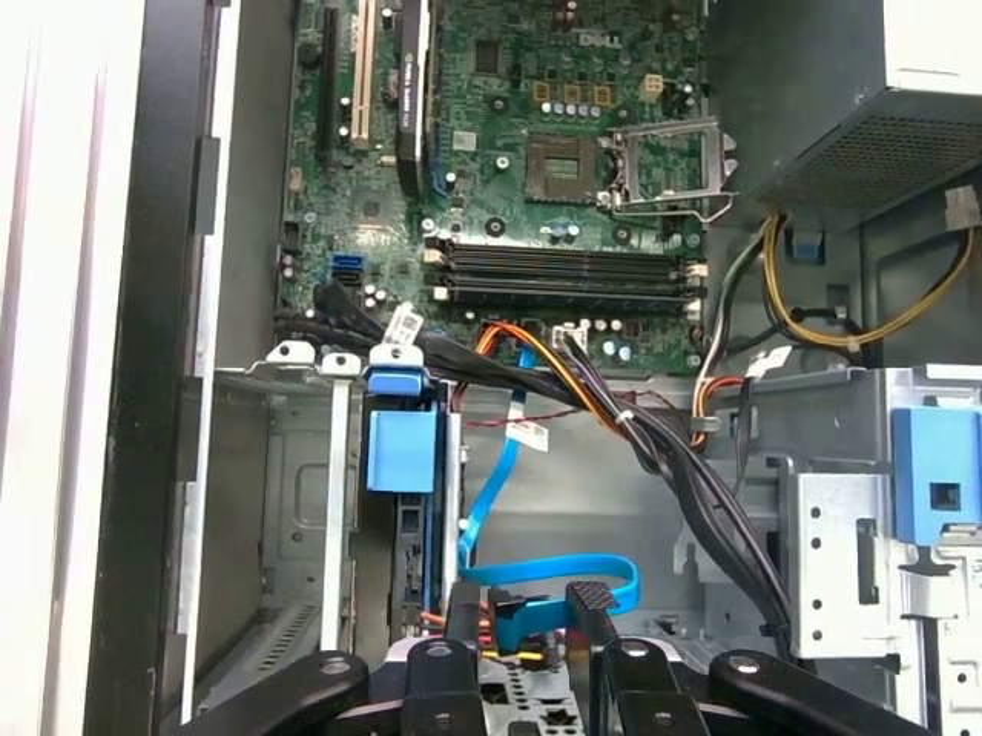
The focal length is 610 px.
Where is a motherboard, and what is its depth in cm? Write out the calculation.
Pixel: (507, 160)
Opposite edges: (288, 163), (717, 191)
Size in the image = sqrt((717 - 288)^2 + (191 - 163)^2) = 430 px
Real size ≈ 24.4 cm
Distance from the camera = focal length * real size / size in the image = 610 * 24.4 / 430 = 34.6 cm
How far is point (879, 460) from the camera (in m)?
0.212
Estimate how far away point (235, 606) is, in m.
0.277
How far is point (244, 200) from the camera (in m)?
0.269
